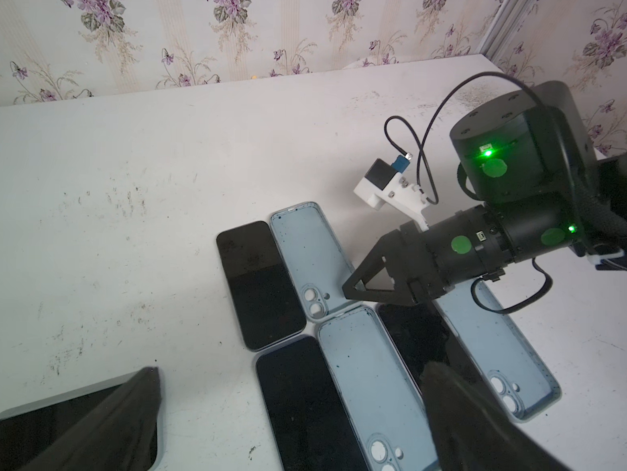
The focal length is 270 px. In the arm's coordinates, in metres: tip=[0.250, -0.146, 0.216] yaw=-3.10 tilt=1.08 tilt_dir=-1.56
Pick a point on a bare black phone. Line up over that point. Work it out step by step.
Bare black phone: pixel (301, 406)
Where the gripper would land: (278, 413)
Error right in the image ≈ 0.021 m
Error up in the image ≈ 0.006 m
Image right, in the arm's axes = (cos(yaw), sin(yaw)) = (cos(-3.10), sin(-3.10)) = (-0.999, -0.042)
Image up, in the arm's axes = (-sin(yaw), cos(yaw)) = (0.042, -0.999)
Move = error right * image right + error up * image up = 0.021 * (-0.999, -0.042) + 0.006 * (0.042, -0.999) = (-0.021, -0.007) m
New position = tip + move = (0.250, -0.146) + (-0.021, -0.007) = (0.229, -0.153) m
Length of the move = sqrt((-0.021)^2 + (-0.007)^2) = 0.022 m
Already lined up (within 0.02 m)? 0.022 >= 0.02, so no
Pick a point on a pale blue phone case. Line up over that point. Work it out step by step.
Pale blue phone case: pixel (18, 431)
Where the gripper would land: (278, 413)
Error right in the image ≈ -0.230 m
Error up in the image ≈ -0.009 m
Image right, in the arm's axes = (cos(yaw), sin(yaw)) = (cos(-3.10), sin(-3.10)) = (-0.999, -0.042)
Image up, in the arm's axes = (-sin(yaw), cos(yaw)) = (0.042, -0.999)
Move = error right * image right + error up * image up = -0.230 * (-0.999, -0.042) + (-0.009) * (0.042, -0.999) = (0.229, 0.019) m
New position = tip + move = (0.250, -0.146) + (0.229, 0.019) = (0.479, -0.127) m
Length of the move = sqrt(0.229^2 + 0.019^2) = 0.230 m
Already lined up (within 0.02 m)? 0.230 >= 0.02, so no
